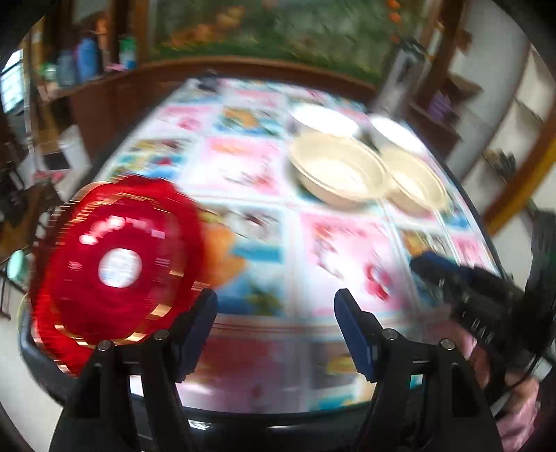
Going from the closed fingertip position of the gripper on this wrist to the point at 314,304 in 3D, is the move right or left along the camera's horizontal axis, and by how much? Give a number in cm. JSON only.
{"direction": "right", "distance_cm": 3.7}

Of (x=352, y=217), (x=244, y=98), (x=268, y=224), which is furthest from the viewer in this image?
(x=244, y=98)

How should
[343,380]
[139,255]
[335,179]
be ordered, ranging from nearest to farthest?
[343,380] < [139,255] < [335,179]

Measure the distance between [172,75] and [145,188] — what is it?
1311 millimetres

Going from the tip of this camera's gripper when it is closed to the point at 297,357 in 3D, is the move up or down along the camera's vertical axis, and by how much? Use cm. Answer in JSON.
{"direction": "down", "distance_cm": 6.8}

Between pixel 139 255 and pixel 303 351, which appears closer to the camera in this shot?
pixel 303 351

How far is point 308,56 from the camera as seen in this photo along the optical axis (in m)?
0.955

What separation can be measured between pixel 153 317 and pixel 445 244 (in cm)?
41.1

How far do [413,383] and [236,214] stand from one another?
0.895 feet

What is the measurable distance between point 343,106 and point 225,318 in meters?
0.647

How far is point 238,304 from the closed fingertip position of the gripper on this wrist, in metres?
0.063

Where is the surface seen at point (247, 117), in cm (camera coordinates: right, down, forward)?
(-5.6, -23.8, 38.5)

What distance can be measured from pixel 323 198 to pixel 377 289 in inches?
4.98

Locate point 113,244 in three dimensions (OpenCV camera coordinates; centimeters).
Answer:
(-17.4, 1.0, 18.3)

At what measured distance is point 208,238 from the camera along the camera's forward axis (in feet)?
0.703

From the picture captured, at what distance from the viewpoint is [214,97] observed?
44.1 cm

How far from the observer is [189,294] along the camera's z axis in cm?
17.2

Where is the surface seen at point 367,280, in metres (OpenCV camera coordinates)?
(0.099, 0.049, 0.213)

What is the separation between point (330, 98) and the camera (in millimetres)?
562

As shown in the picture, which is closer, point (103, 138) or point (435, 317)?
point (435, 317)

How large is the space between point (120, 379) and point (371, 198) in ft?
0.869

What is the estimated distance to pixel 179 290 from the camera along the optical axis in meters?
0.171

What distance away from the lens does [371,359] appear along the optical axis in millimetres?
65

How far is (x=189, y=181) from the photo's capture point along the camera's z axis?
25.8 cm

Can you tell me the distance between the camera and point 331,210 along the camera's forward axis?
266mm

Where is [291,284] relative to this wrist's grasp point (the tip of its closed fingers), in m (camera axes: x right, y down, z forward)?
(0.015, 0.011, 0.068)

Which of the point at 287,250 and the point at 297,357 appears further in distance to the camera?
the point at 287,250
